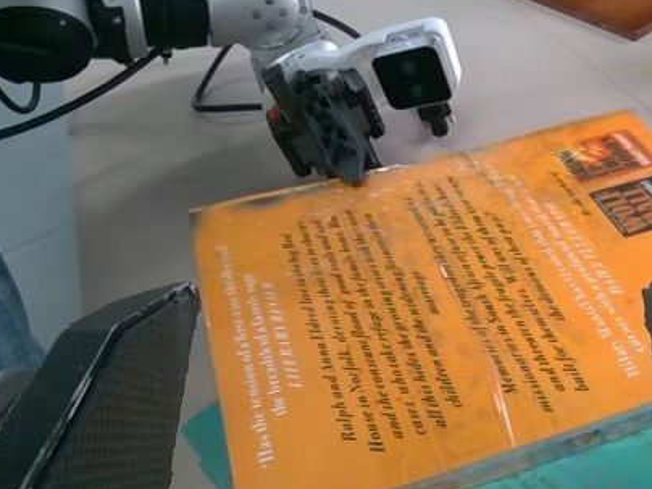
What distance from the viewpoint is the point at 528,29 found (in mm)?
507

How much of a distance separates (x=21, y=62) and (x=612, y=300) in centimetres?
32.6

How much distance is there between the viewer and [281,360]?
9.37 inches

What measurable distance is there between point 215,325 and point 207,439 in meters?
0.061

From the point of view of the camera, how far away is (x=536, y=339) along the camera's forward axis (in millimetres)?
231

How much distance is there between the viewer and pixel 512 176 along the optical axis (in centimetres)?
29.5

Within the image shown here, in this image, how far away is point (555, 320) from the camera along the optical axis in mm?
236

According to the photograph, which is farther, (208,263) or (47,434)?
(208,263)

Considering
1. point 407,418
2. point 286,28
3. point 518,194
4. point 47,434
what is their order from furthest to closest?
point 286,28, point 518,194, point 407,418, point 47,434

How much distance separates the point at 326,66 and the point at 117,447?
0.315 meters

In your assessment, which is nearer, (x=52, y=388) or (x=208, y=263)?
(x=52, y=388)

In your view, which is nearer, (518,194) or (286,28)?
(518,194)

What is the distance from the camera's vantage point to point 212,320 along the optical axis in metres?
0.255

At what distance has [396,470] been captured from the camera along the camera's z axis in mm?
205

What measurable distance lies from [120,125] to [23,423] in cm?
43.4

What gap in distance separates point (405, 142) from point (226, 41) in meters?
0.129

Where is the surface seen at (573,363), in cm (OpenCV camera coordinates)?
(8.8, 4.3, 22.3)

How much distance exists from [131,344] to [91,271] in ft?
1.011

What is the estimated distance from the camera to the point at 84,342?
75 mm

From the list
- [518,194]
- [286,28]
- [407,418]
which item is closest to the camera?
[407,418]

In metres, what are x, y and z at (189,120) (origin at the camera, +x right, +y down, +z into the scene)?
(-0.097, -0.089, 0.462)

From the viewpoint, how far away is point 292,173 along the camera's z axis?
0.407 m

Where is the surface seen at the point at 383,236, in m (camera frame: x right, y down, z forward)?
(0.025, -0.004, 0.277)
